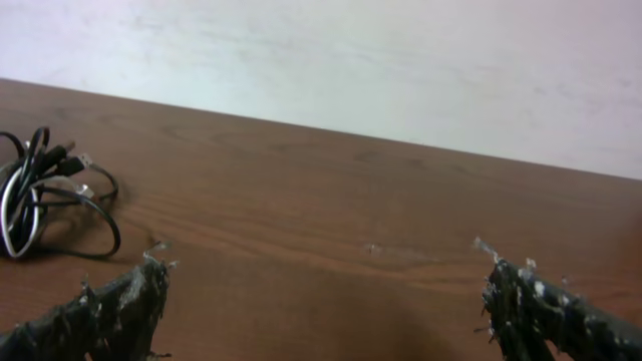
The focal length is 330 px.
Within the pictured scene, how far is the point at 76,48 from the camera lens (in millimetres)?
599

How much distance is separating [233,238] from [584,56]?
0.588 metres

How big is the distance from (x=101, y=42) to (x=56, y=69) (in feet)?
0.413

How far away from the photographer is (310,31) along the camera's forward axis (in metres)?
0.533

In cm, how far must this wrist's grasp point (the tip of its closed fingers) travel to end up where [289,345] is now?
18.5

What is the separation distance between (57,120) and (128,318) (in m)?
0.605

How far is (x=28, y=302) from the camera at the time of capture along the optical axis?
0.258 meters

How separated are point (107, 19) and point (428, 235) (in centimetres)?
63.4

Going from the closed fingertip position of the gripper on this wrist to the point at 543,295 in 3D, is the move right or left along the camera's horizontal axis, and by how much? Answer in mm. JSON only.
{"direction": "right", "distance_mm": 55}

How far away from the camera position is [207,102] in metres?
0.620

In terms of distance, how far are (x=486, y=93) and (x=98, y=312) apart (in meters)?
0.609

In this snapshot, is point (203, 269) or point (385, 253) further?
point (385, 253)

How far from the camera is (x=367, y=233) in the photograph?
37.7 centimetres

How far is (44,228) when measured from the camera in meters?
0.327

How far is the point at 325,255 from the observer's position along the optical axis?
339 millimetres

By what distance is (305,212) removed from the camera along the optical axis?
39.8 cm

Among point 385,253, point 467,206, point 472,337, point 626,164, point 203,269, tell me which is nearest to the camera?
point 472,337

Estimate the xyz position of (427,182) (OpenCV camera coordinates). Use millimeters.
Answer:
(167, 4, 495)

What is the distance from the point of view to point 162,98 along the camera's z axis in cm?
62.8

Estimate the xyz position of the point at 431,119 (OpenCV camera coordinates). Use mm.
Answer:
(204, -106, 582)

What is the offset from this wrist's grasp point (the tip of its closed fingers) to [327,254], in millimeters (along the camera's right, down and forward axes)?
(10, 44, 246)

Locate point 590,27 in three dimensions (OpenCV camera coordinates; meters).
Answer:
(0.409, -0.228, 0.485)

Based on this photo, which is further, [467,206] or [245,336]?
[467,206]

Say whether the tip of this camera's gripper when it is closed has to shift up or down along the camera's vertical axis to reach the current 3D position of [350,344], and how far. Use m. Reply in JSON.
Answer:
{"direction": "down", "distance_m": 0.097}

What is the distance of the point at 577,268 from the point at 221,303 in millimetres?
387

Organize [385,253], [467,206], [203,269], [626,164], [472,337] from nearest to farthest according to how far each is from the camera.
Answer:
[472,337], [203,269], [385,253], [467,206], [626,164]
